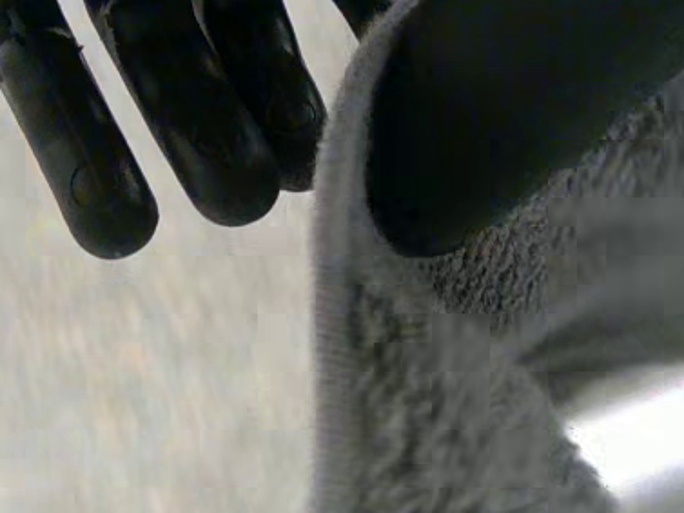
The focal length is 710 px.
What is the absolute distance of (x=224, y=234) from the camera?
631mm

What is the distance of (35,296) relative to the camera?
0.603m

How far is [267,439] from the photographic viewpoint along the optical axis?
64.0 cm

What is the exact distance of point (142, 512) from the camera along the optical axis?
0.622 m

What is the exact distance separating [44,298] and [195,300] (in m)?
0.128

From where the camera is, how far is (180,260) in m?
0.624

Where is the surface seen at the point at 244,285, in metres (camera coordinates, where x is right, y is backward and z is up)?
(-0.088, -0.635, -0.026)

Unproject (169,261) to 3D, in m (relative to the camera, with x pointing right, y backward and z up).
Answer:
(-0.152, -0.623, -0.005)

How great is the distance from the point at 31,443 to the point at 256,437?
0.193 meters

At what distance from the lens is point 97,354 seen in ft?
2.011

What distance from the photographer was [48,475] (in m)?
0.607

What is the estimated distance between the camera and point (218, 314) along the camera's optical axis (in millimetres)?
631

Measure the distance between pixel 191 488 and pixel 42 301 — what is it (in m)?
0.209

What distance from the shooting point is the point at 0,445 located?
0.600 metres

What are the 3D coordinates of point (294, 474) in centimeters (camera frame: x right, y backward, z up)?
(-4.3, -64.5, -19.6)
